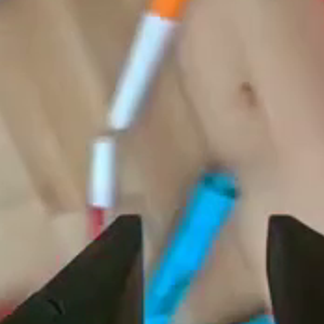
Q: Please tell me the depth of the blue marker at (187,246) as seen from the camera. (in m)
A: 0.265m
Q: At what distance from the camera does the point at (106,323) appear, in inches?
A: 2.7in
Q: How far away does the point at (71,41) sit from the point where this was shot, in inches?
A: 9.5in
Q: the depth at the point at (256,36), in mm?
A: 241mm
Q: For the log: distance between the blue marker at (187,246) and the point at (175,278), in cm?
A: 1.7cm
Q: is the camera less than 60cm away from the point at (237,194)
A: Yes
